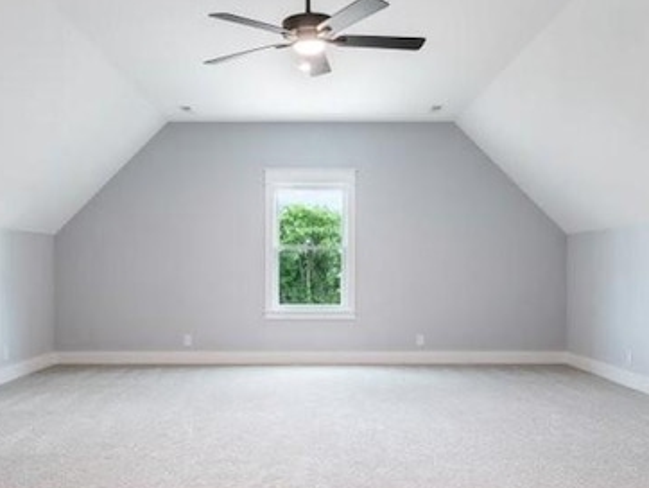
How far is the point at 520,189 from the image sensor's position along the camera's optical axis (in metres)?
7.98

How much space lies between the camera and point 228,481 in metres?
3.34

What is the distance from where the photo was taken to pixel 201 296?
775 cm

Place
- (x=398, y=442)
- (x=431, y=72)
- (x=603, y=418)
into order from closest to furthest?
(x=398, y=442), (x=603, y=418), (x=431, y=72)

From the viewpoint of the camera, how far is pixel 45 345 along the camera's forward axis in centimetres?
743

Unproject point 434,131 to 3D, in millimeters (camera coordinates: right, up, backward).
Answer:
(1272, 1287, -8037)

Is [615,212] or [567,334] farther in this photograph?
[567,334]

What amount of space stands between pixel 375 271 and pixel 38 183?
3.78m

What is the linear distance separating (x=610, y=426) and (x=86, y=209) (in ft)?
19.4

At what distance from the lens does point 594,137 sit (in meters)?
5.67

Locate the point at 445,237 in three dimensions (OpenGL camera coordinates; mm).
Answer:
(1399, 59, -7936)

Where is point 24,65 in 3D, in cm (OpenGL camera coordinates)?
(-208, 123, -465)

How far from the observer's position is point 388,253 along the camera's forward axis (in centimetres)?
792

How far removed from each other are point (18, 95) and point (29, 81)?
0.14 m

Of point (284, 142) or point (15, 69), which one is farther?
point (284, 142)

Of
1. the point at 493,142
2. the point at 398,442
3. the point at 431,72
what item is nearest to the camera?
the point at 398,442

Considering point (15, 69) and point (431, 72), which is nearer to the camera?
point (15, 69)

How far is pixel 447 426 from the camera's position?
183 inches

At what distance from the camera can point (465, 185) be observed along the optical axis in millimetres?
7998

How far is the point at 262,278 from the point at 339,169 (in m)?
1.56

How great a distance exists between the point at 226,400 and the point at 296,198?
316cm

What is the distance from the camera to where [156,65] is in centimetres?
576

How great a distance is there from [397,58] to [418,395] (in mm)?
2847
